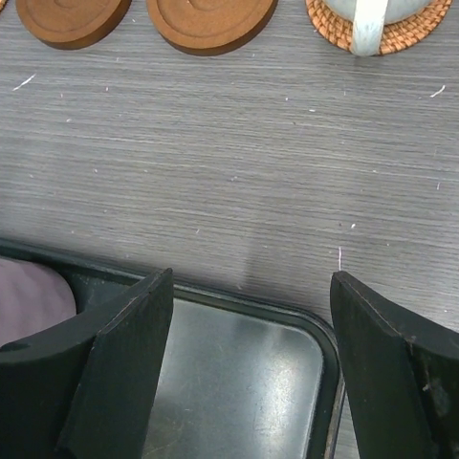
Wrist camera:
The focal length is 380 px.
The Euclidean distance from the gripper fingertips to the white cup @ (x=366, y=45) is 6 in.
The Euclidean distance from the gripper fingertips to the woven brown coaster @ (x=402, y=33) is 9 in.
